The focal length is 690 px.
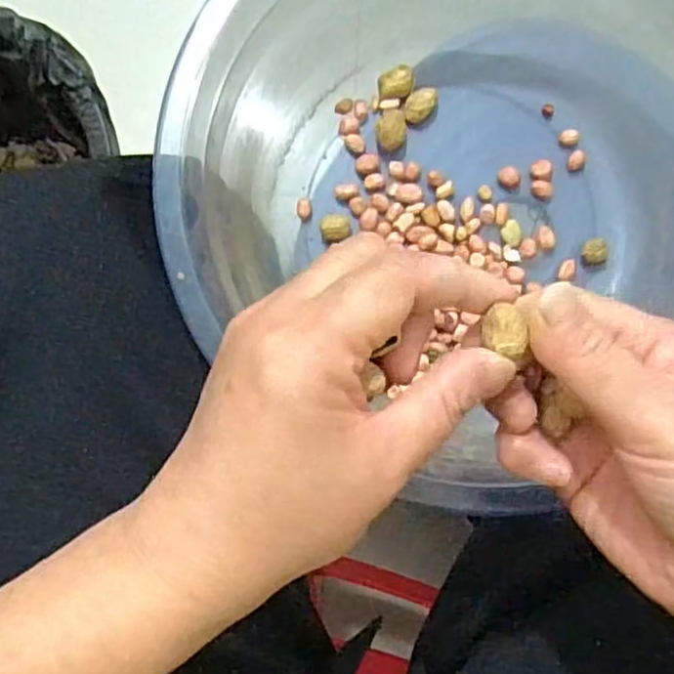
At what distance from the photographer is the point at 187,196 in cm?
32.9

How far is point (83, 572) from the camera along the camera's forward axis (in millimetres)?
190

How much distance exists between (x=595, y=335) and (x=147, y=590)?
0.141 metres

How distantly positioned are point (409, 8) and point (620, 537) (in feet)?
1.116

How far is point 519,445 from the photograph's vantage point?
0.223 m

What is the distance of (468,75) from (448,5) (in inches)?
1.90

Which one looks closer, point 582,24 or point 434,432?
point 434,432

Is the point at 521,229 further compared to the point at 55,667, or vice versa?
the point at 521,229

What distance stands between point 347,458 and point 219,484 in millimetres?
34

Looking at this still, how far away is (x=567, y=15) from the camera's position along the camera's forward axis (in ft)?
1.346

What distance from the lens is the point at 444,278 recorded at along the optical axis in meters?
0.190

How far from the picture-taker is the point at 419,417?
0.193 m

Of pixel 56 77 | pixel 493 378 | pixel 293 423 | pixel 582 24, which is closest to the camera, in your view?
pixel 293 423

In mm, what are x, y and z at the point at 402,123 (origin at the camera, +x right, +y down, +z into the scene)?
(41, -133, 430)

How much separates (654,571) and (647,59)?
30.7 cm

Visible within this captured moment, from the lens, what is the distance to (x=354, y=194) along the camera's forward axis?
430 mm

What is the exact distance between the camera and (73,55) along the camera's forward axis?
19.57 inches

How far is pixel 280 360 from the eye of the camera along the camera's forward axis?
174 mm

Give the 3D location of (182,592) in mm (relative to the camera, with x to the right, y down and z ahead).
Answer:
(-41, 67, 181)

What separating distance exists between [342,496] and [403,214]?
10.89 inches

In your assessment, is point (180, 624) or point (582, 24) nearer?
point (180, 624)

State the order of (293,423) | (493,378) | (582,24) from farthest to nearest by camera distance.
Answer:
(582,24) → (493,378) → (293,423)

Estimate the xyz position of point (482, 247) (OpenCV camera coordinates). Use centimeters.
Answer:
(9.0, -5.5, 42.7)
